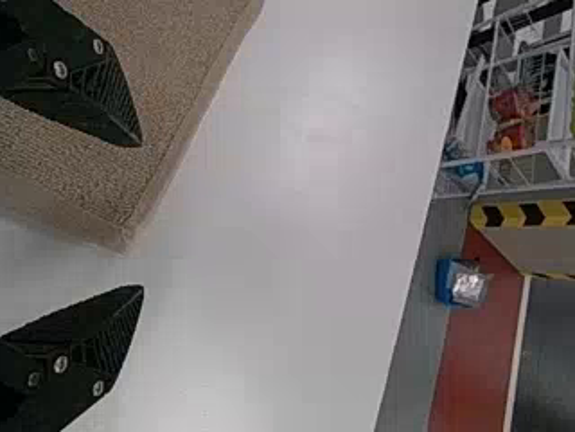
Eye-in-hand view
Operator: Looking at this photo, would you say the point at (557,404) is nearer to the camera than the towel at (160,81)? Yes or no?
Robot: no
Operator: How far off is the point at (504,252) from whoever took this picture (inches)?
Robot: 92.5 inches.
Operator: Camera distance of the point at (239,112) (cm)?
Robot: Its depth is about 28.4 centimetres.
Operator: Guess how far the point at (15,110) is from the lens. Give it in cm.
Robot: I'd say 19.5 centimetres.
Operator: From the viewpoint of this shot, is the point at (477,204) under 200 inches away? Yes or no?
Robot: yes
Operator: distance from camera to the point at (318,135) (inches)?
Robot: The camera is 13.0 inches from the point at (318,135).
